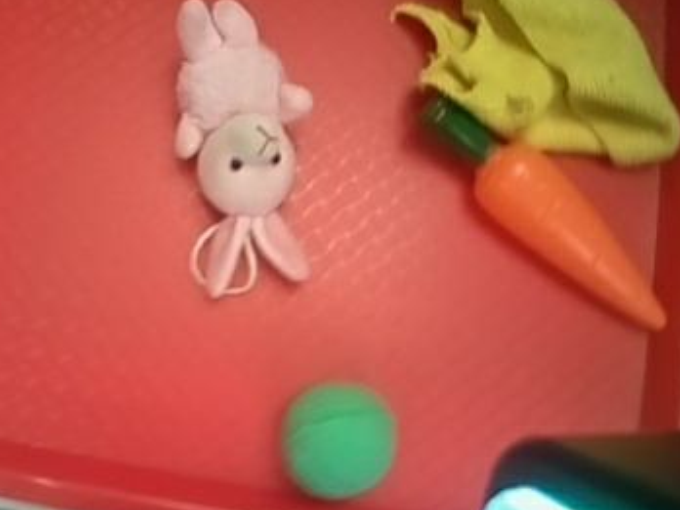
> Suppose an object were set at the exact midpoint of the bunny and the carrot. Would it show up right of the bunny in the image?
yes
> If the image were rotated 90 degrees counterclockwise, would the bunny be above or below the carrot?
below
